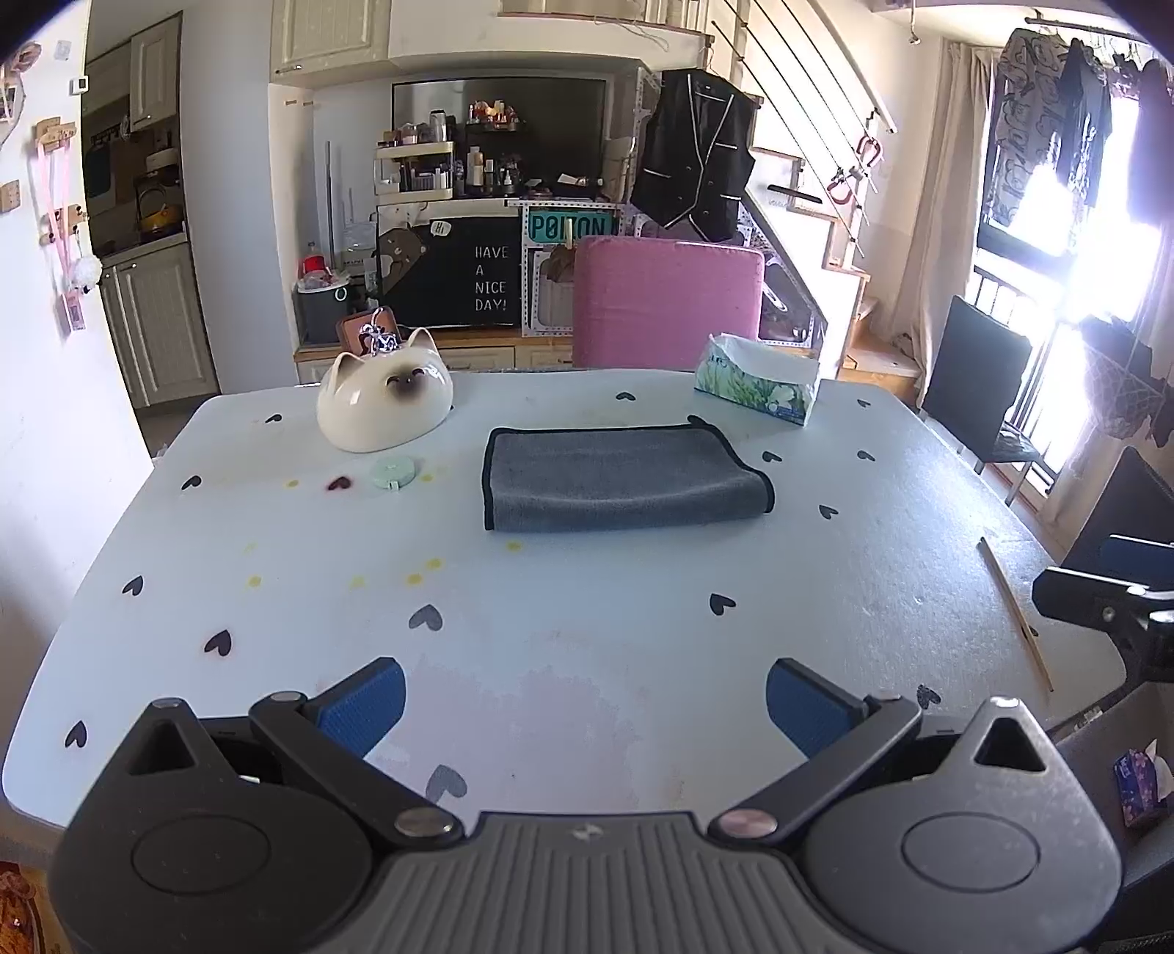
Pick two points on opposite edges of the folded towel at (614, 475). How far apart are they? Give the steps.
Real span ≈ 29.8 cm
Edges: (482, 483), (753, 468)
Apparent span = √((753 - 482)² + (483 - 468)²) = 271 px
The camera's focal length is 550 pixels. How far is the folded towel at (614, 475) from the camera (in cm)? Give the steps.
Depth = focal length × real span / apparent span = 550 × 29.8 / 271 = 60.5 cm
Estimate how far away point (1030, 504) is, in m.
1.986
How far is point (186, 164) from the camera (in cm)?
137.6
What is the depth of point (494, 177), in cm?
183.1
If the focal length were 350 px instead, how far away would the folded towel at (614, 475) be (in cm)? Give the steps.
Depth = focal length × real span / apparent span = 350 × 29.8 / 271 = 38.5 cm
